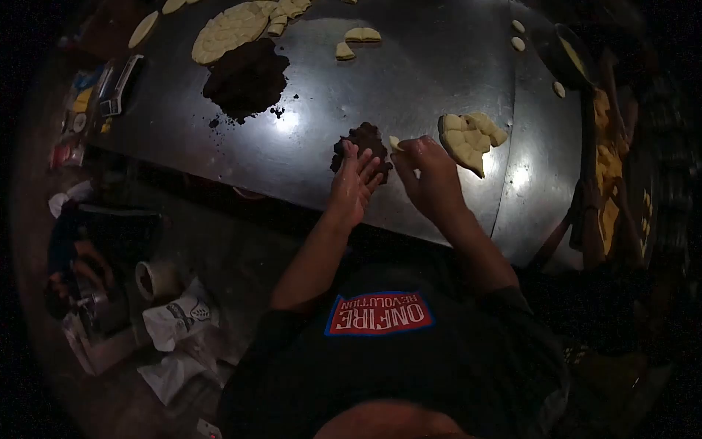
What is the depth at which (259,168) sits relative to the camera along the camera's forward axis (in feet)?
1.92

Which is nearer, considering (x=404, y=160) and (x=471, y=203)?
(x=404, y=160)

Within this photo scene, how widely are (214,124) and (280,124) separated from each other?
264mm

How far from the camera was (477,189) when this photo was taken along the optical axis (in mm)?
552

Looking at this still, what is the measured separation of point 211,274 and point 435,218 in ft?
5.62

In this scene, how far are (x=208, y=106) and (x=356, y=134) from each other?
0.55 metres

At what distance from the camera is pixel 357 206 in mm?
374

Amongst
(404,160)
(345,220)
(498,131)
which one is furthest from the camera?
(498,131)

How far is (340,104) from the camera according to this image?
577 mm

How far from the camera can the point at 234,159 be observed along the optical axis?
1.971 ft

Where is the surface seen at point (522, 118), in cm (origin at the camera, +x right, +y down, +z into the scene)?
(55.8, -33.2, 52.8)

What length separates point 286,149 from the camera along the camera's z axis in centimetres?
57.3

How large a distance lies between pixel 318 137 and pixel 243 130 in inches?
9.58

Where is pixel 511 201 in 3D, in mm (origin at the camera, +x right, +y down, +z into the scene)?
(478, -52, 551)

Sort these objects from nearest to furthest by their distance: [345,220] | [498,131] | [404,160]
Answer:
1. [404,160]
2. [345,220]
3. [498,131]

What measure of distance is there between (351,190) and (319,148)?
0.26 meters

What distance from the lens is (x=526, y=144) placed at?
53.1 centimetres

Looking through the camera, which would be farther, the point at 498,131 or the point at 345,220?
the point at 498,131

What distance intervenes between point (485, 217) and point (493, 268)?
32.6cm

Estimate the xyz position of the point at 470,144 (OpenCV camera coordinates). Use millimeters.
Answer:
(318, -199, 522)

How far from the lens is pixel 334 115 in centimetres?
57.6

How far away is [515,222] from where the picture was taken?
0.56m
